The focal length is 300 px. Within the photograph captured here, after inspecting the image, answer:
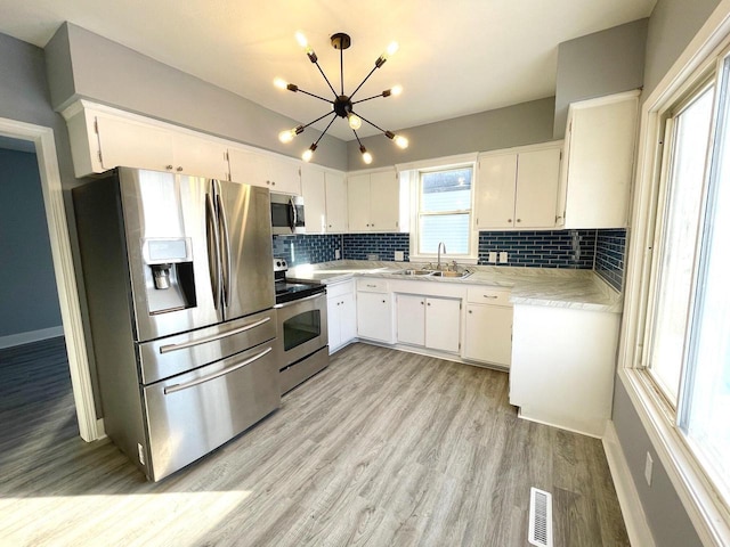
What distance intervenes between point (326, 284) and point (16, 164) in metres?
4.53

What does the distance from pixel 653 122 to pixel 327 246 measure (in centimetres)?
337

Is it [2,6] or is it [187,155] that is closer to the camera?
[2,6]

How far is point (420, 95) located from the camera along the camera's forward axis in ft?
8.87

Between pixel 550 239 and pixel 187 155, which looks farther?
pixel 550 239

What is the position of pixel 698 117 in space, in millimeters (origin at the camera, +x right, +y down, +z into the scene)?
(1465, -683, 1316)

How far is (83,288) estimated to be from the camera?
205 centimetres

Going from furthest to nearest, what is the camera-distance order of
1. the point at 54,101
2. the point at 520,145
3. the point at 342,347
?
the point at 342,347 > the point at 520,145 > the point at 54,101

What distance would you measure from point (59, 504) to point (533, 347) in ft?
9.85

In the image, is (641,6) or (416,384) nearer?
(641,6)

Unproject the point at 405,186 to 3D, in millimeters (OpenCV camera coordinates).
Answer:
(515, -1109, 3811)

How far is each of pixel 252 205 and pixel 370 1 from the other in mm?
1368

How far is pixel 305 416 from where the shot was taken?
2.35 metres

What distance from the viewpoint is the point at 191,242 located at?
1.77 metres

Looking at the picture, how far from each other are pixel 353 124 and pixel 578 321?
1.93 metres

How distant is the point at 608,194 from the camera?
1906 millimetres

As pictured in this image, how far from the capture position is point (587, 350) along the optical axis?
201 cm

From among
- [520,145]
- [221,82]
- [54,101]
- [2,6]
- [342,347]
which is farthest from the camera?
[342,347]

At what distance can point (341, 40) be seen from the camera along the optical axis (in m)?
1.85

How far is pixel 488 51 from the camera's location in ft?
6.78

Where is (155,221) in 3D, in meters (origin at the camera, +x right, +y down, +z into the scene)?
(-1.14, -0.28, 1.63)

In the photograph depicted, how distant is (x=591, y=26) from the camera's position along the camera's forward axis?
5.95 ft

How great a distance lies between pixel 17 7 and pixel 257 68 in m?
1.21
